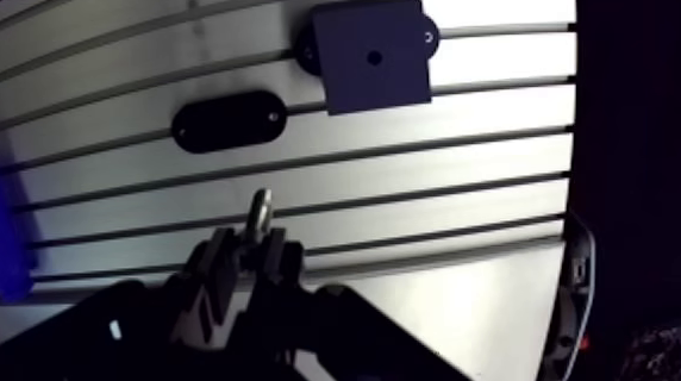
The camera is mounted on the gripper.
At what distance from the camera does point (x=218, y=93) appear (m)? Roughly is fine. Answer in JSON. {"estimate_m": 0.38}
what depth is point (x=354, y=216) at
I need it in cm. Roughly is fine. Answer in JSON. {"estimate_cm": 44}
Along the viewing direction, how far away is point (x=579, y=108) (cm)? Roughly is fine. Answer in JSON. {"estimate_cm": 136}
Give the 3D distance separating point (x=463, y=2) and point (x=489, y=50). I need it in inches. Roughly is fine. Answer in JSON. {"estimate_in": 2}
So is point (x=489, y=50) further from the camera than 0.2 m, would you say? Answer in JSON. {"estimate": true}
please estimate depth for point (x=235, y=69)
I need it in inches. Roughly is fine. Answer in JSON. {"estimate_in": 15}
